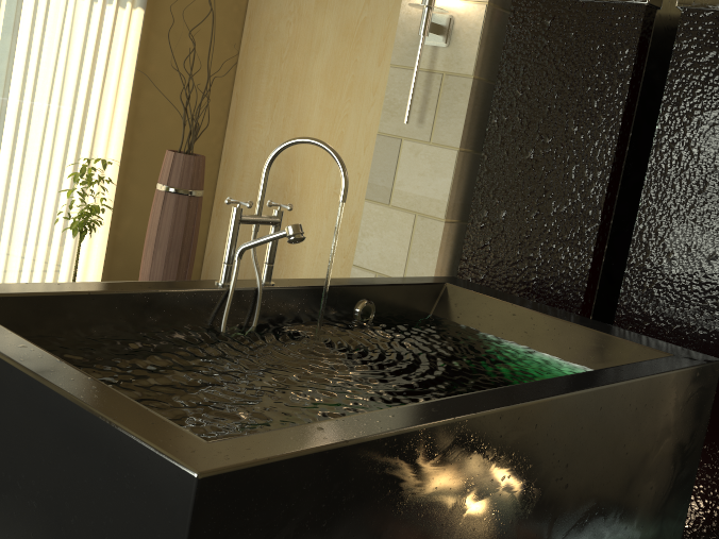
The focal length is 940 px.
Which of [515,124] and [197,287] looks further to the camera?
[515,124]

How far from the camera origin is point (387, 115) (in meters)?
4.21

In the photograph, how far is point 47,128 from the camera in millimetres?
4513

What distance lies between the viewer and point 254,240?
2.65m

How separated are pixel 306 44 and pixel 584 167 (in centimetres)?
197

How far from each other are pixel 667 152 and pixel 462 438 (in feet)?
6.23

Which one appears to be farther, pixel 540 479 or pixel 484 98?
pixel 484 98

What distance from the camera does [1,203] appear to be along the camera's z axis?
446cm

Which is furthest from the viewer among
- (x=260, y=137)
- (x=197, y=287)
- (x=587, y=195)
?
(x=260, y=137)

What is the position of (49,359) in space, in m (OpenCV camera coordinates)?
(-0.57, 0.17, 1.76)

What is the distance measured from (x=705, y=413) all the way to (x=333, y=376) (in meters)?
1.31

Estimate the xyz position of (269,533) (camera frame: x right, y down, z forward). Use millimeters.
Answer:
(-143, 418, 1530)

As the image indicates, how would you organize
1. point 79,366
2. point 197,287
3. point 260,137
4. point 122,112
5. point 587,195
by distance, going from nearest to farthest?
point 79,366 → point 197,287 → point 587,195 → point 122,112 → point 260,137

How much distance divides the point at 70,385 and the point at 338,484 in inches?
19.3

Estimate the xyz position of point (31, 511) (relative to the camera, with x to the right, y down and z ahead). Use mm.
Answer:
(-567, 418, 1664)

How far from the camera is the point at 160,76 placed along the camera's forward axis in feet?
16.3

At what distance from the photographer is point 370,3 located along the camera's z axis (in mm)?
4690

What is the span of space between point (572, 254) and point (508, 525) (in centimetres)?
169

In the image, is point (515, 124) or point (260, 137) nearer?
point (515, 124)

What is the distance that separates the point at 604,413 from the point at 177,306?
115cm

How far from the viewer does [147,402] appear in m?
1.96

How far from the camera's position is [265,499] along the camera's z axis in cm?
150

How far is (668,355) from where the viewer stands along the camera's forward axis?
9.64 feet
